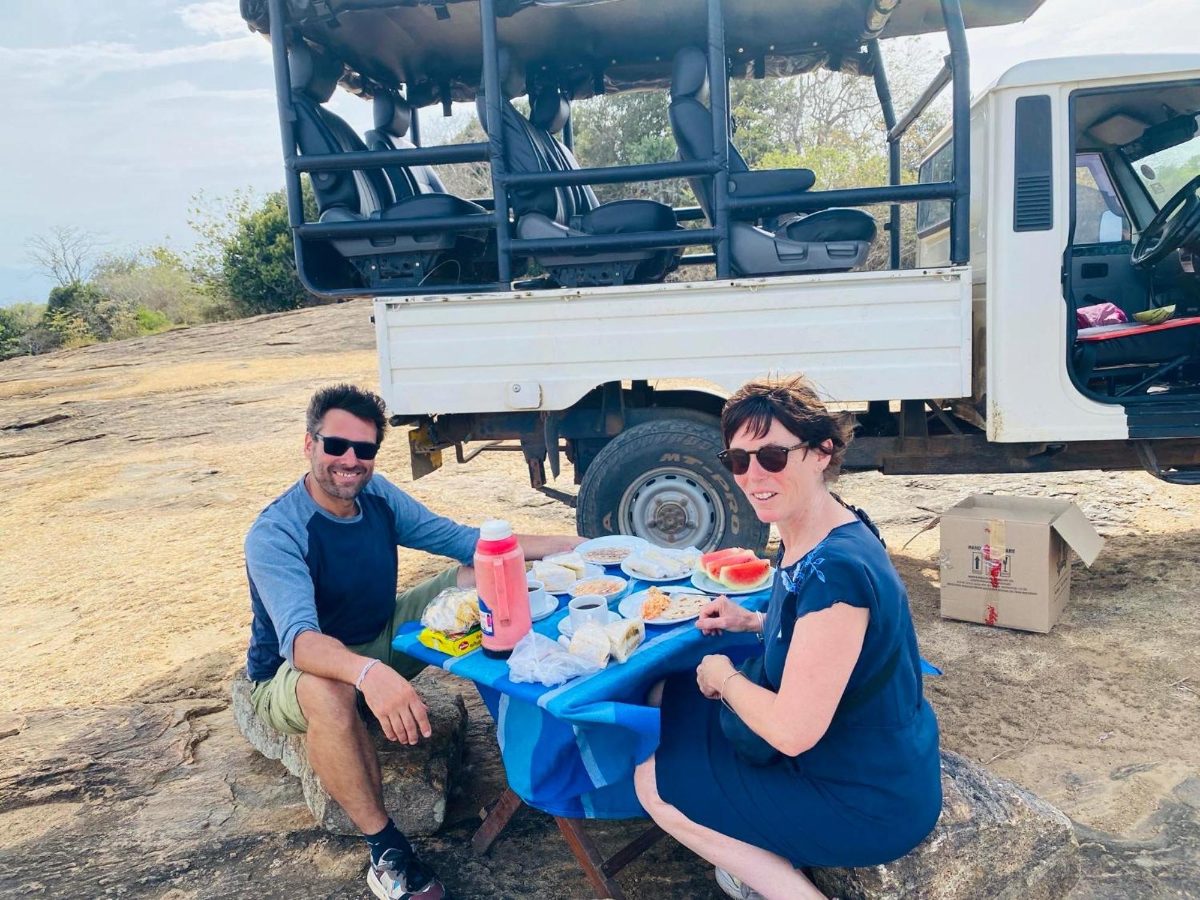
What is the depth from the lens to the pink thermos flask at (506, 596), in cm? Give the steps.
Edges: (493, 519), (507, 655)
Actual size across the view ≈ 31.9 cm
Size in the image = √((507 - 493)² + (655 - 519)²) = 137 px
Focal length ≈ 870 px
Depth = focal length · actual size / size in the image = 870 · 31.9 / 137 = 202.6 cm
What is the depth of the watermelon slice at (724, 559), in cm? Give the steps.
Edges: (704, 572), (751, 549)
Actual size across the view ≈ 14.9 cm
Size in the image = √((751 - 704)² + (572 - 549)²) = 52 px
Depth = focal length · actual size / size in the image = 870 · 14.9 / 52 = 249.3 cm
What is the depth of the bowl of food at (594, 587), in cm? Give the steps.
Edges: (569, 586), (626, 590)
Actual size across the view ≈ 16.1 cm
Size in the image = √((626 - 569)² + (590 - 586)²) = 57 px
Depth = focal length · actual size / size in the image = 870 · 16.1 / 57 = 245.7 cm
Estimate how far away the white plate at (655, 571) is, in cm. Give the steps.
Edges: (620, 569), (691, 571)
Actual size across the view ≈ 20.7 cm
Size in the image = √((691 - 620)² + (571 - 569)²) = 71 px
Depth = focal length · actual size / size in the image = 870 · 20.7 / 71 = 253.6 cm
